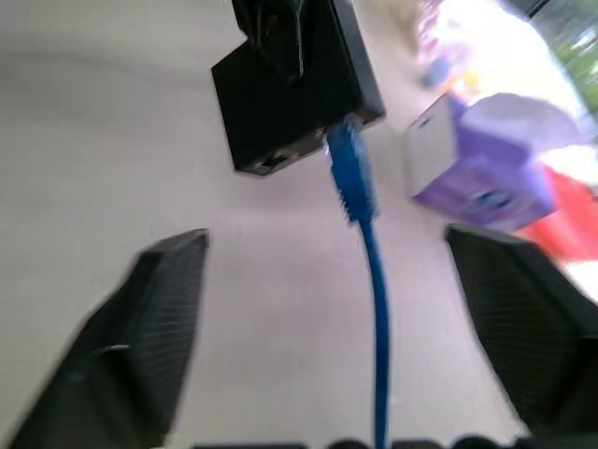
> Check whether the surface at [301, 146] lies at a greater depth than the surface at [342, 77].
Yes.
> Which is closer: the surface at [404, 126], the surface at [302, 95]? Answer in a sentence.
The surface at [302, 95] is nearer the lens.
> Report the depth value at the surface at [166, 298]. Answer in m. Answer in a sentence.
The surface at [166, 298] sits about 0.072 m away.
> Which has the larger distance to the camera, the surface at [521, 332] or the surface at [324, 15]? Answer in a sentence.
The surface at [324, 15] sits farther back.
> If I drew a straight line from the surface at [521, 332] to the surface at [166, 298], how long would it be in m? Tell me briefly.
0.069 m
